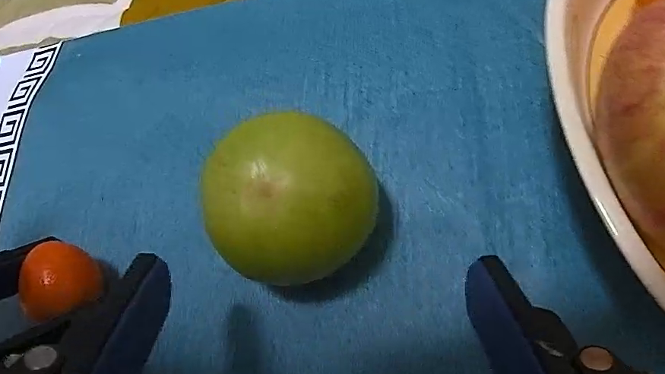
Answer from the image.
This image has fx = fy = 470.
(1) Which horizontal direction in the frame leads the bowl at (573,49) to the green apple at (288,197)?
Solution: left
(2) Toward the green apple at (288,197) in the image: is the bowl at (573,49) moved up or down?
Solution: down
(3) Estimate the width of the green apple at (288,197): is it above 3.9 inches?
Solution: no
